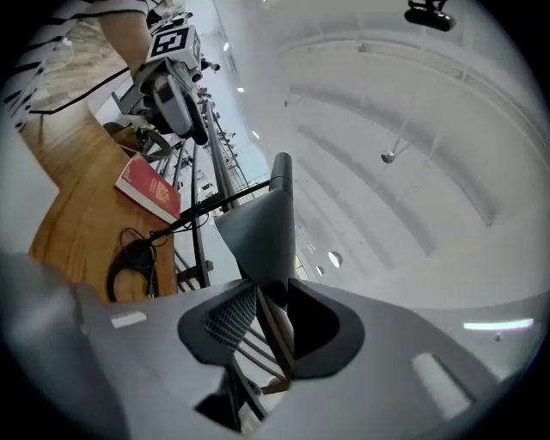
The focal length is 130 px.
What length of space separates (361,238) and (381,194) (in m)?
1.937

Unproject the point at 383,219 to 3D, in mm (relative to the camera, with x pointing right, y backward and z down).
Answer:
(2909, -2832, 71)

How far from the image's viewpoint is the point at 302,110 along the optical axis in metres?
3.605

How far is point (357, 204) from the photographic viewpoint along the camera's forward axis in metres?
3.616

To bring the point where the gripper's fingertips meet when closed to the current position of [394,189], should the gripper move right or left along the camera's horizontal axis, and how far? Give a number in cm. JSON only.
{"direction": "right", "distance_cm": 267.2}

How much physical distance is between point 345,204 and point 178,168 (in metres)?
4.581

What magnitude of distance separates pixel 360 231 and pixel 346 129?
10.431ft

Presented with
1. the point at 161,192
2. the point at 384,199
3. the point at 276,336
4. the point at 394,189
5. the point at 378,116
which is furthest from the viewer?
the point at 384,199

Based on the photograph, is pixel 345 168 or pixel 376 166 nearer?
pixel 376 166

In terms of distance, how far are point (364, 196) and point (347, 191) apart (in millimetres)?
670

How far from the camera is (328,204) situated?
504.0 cm

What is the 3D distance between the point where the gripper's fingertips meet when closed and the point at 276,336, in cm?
33.5

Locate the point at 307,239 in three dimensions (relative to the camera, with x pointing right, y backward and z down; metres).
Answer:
(1.846, -6.901, 1.224)

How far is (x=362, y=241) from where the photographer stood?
3.993m

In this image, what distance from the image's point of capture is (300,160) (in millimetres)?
5387

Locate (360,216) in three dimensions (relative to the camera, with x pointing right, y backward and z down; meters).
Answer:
(2.759, -3.675, 0.004)

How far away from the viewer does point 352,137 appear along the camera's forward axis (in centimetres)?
261.6

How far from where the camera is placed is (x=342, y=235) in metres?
4.927

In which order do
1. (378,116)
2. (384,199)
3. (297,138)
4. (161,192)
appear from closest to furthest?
(161,192), (378,116), (384,199), (297,138)

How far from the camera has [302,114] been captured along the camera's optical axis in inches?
149.34

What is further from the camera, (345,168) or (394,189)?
(345,168)

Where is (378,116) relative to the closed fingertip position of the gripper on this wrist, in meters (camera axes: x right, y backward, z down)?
(1.986, -1.568, -1.944)

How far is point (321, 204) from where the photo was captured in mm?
5429

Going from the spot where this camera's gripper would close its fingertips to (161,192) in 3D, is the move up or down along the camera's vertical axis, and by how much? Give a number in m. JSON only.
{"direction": "up", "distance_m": 0.148}

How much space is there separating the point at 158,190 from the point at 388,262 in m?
5.003

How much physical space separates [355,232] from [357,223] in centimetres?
39.3

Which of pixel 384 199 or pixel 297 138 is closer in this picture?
pixel 384 199
